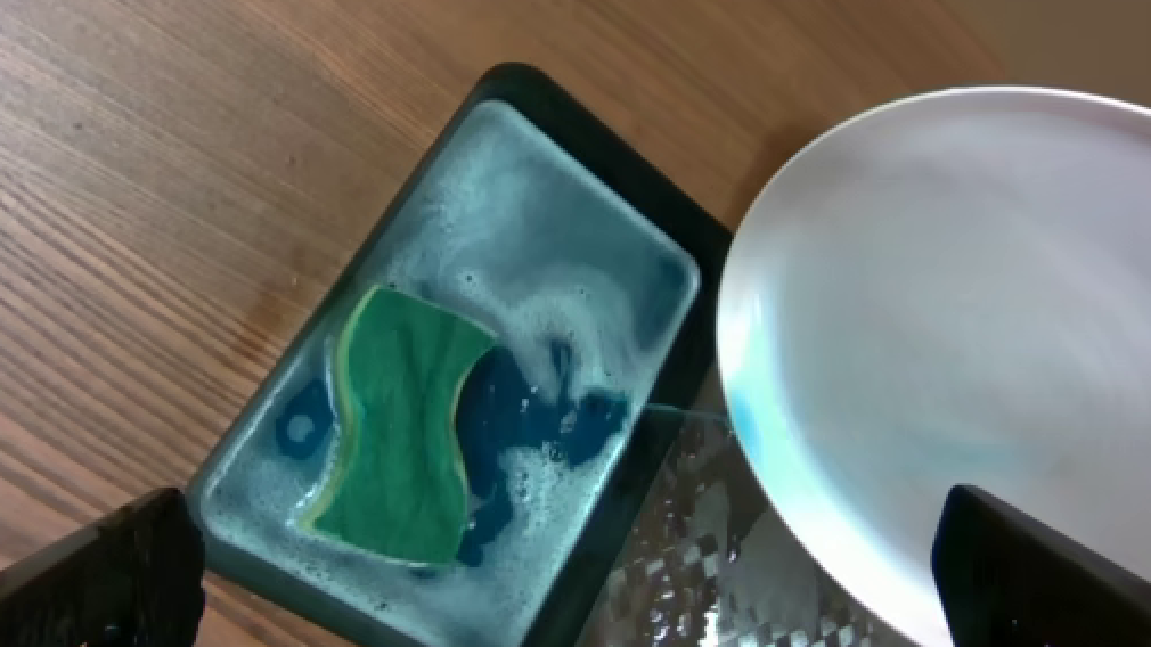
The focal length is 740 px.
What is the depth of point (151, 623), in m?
0.09
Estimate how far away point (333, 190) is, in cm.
36.0
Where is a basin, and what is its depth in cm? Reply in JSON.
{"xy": [523, 153], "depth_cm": 40.7}
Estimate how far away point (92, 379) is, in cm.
30.5
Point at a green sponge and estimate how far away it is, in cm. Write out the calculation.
Location: (397, 427)
Endpoints: (379, 555), (425, 301)
Span in the image = √((425 - 379)² + (555 - 301)²) = 258 px
Actual span ≈ 12.0 cm
Distance from the camera = focal length · actual span / span in the image = 740 · 12.0 / 258 = 34.4 cm
